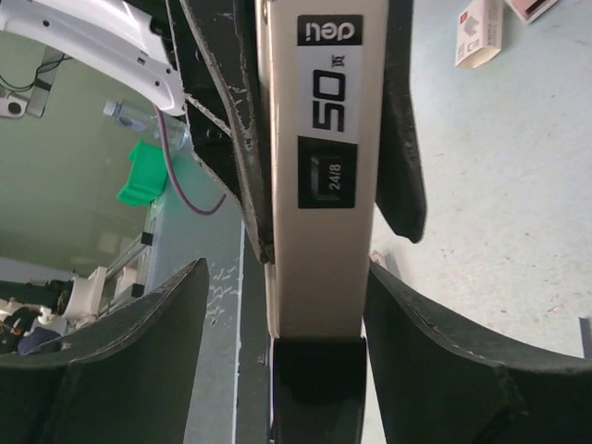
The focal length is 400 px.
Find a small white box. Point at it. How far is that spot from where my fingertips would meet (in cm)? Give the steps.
Where the fingertips would meet: at (284, 267), depth ≈ 14.9 cm
Small white box: at (479, 28), depth ≈ 31.6 cm
Ahead = object depth − fingertip depth = 31.6 − 14.9 = 16.7 cm
Right of the fingertips ≈ 15.5 cm
Down from the fingertips ≈ -17.2 cm
Distance = √(ahead² + right² + down²) = √(16.7² + 15.5² + (-17.2)²) = 28.5 cm
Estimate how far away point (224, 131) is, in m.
0.150
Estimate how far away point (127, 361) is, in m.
0.071
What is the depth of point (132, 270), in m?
0.926
